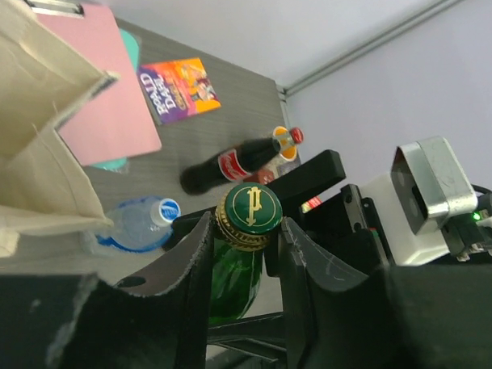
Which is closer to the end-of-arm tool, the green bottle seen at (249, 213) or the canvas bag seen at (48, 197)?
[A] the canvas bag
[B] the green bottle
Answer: [B]
